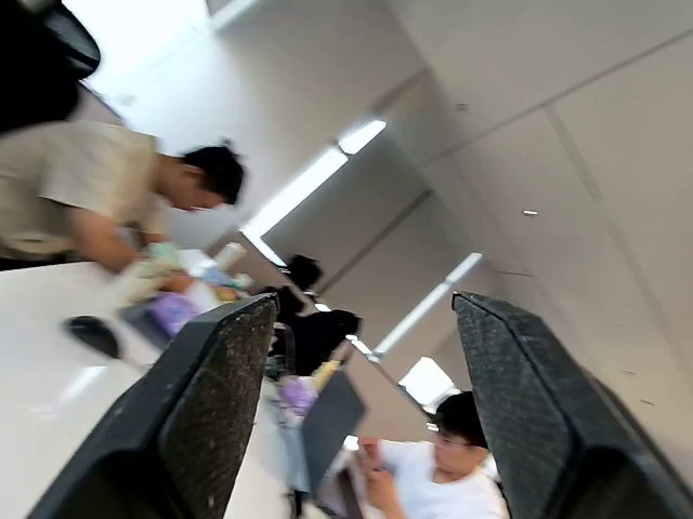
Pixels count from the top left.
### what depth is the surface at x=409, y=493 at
40.1 inches.

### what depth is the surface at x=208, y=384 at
2.4 inches.

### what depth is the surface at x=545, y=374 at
2.3 inches.

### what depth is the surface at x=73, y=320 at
20.2 inches.

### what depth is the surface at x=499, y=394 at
2.9 inches.

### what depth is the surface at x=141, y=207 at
37.7 inches.

